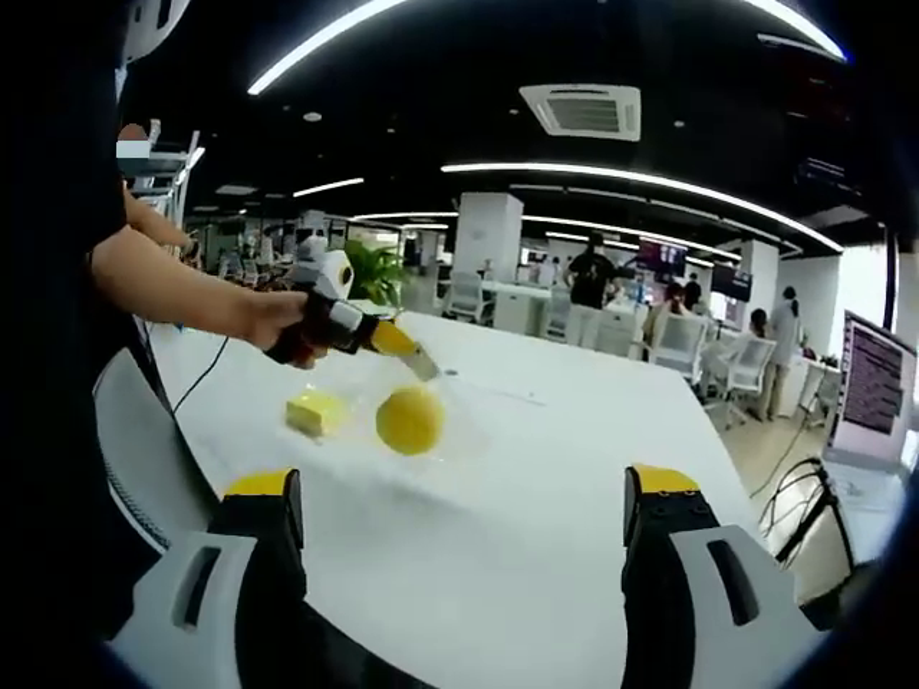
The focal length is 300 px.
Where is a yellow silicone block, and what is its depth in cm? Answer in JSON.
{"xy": [313, 412], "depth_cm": 42.7}
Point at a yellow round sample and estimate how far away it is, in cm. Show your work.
Pixel: (409, 416)
Edges: (388, 397), (435, 444)
Size in pixels = sqrt((435 - 388)^2 + (444 - 397)^2) = 66 px
Physical size: about 6.4 cm
Distance from the camera = focal length * physical size / size in pixels = 300 * 6.4 / 66 = 29.1 cm
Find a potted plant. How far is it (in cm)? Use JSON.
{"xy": [378, 269], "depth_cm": 94.9}
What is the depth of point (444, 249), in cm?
589.7
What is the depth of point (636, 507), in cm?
7.5
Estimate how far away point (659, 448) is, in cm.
46.1
